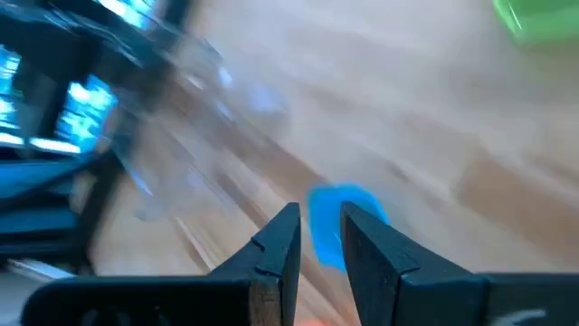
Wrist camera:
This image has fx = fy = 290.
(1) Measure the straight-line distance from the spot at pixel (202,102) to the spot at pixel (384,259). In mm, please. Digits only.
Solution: 401
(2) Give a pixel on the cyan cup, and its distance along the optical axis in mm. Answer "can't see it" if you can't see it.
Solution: (327,221), 244 millimeters
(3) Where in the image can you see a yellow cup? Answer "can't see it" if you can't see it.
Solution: can't see it
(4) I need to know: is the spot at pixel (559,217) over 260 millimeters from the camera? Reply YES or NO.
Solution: NO
